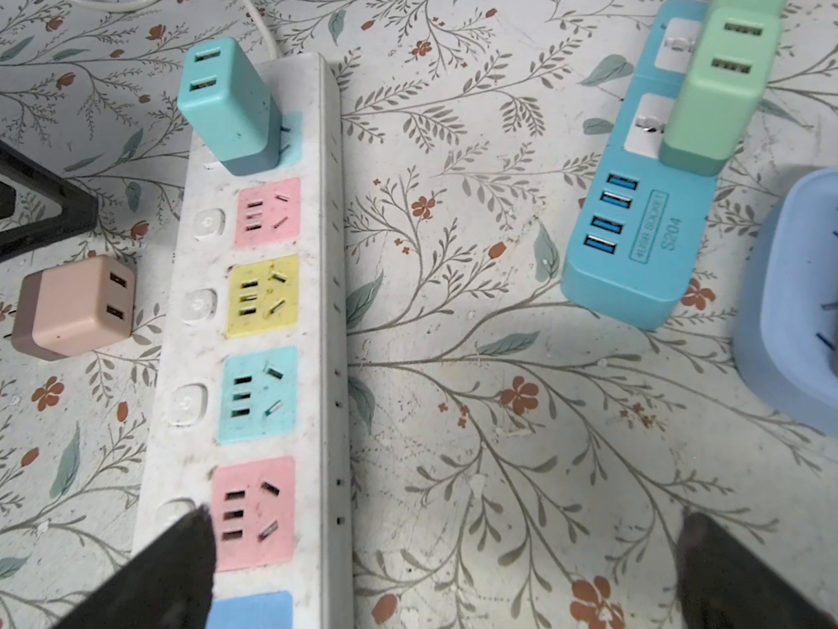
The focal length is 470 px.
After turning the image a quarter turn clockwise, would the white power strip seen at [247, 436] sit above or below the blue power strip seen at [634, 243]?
above
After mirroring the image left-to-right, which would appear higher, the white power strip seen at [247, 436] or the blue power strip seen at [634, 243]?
the blue power strip
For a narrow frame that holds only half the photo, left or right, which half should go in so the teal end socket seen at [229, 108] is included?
left
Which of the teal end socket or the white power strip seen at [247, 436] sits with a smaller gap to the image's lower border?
the white power strip
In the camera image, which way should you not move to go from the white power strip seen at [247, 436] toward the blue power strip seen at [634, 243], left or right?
left
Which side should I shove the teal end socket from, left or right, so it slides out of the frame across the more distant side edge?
left
